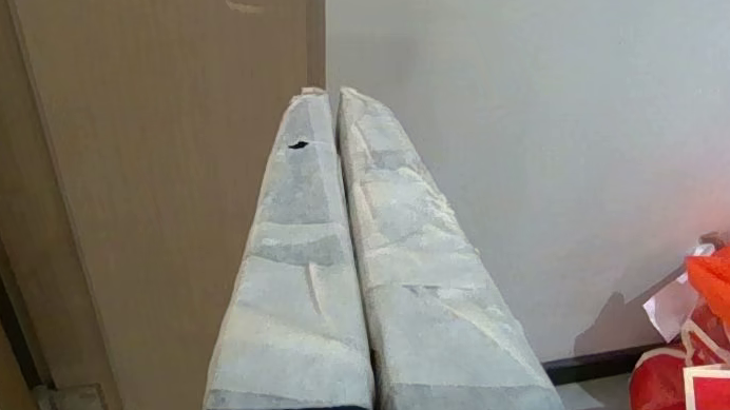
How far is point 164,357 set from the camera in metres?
0.580

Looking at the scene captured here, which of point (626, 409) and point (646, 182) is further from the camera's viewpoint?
point (626, 409)

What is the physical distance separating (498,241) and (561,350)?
0.268 meters

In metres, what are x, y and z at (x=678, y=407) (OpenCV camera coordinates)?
(0.385, 0.249, 0.939)

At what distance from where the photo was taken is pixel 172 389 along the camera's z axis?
1.996 feet

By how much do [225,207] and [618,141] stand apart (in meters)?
0.480

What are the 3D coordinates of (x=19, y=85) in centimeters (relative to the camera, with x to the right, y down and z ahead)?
(-21.5, -7.4, 40.2)

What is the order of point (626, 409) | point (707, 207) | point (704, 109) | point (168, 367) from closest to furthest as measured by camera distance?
point (168, 367) < point (704, 109) < point (707, 207) < point (626, 409)

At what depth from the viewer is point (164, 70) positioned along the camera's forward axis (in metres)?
0.414

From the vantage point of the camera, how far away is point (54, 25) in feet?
1.242

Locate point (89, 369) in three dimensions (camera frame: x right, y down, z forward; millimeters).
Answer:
(-237, 142, 579)

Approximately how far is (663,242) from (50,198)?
2.459ft

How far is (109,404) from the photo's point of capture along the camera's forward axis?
1.997ft

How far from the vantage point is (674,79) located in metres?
0.752

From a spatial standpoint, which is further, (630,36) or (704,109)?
(704,109)

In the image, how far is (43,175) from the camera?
447 millimetres

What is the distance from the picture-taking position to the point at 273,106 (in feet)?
1.481

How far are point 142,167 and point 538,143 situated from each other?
0.451 m

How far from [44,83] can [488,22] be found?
0.407 m

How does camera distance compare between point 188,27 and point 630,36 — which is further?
point 630,36

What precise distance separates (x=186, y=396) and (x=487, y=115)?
1.312ft

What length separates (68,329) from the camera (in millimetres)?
545

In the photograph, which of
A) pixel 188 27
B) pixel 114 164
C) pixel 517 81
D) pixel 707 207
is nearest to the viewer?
pixel 188 27
